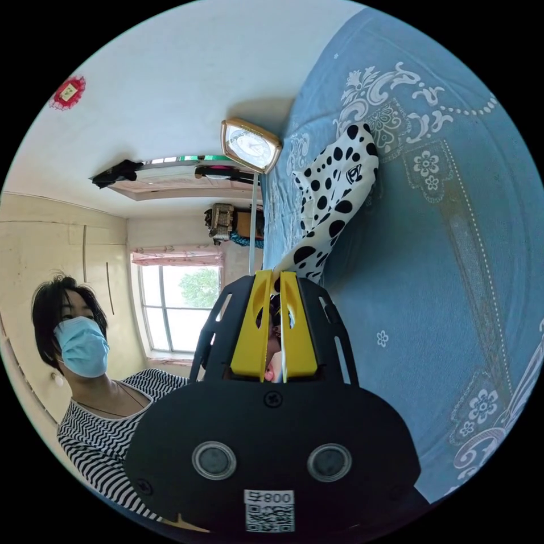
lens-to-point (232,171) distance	5 feet
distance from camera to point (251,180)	5 feet
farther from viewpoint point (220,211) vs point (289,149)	point (220,211)
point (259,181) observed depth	5 feet
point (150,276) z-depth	13 feet
